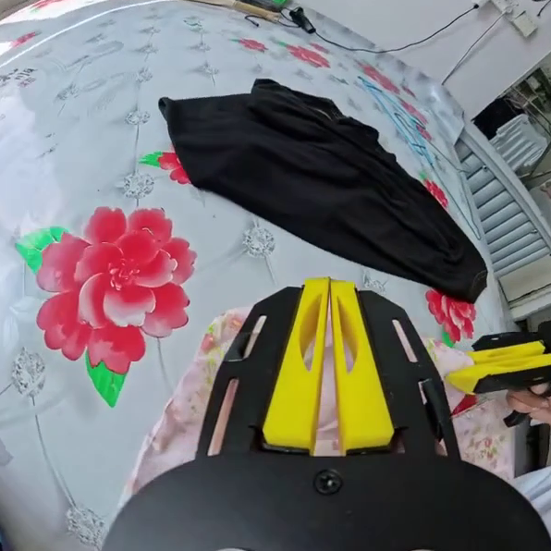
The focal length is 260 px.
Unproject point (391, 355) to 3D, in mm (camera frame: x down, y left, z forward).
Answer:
(26, -37, 77)

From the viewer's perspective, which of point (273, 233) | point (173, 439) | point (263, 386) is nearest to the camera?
point (263, 386)

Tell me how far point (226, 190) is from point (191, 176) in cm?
3.8

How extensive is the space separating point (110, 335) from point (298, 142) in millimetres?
284

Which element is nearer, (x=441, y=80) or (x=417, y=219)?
(x=417, y=219)

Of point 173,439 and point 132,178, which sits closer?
point 173,439

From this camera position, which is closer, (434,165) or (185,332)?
(185,332)

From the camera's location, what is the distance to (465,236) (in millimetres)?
369

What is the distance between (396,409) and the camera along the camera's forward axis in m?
0.061

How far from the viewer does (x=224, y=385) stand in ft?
0.249

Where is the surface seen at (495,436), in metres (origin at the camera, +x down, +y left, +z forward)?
(0.205, -0.261, 0.203)

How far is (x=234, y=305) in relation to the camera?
20.0cm

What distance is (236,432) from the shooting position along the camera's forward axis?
0.063 meters

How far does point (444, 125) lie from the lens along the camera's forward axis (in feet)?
2.586

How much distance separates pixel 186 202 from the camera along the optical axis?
22.7 cm

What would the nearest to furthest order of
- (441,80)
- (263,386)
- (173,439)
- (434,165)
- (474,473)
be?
(474,473) → (263,386) → (173,439) → (434,165) → (441,80)

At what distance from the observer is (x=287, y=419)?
0.065 metres

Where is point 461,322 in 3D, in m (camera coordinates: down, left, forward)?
(0.065, -0.251, 0.290)

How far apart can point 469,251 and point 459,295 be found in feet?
0.363

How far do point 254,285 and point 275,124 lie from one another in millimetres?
212

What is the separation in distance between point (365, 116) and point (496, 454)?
63.6 cm

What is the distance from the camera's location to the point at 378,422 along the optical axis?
59mm

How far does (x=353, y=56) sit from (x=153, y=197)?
39.60 inches
